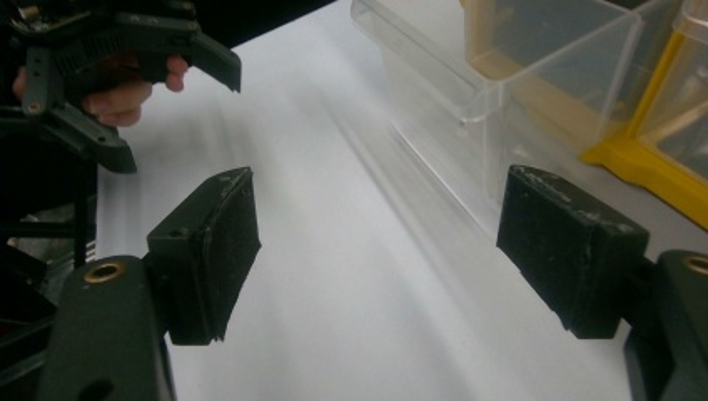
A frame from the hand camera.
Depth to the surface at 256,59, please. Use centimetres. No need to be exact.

That's 40 centimetres.

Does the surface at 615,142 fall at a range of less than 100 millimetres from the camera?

No

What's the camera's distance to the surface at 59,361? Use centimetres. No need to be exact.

5 centimetres or so.

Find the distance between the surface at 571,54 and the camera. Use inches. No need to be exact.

About 5 inches.

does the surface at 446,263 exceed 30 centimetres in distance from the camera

No

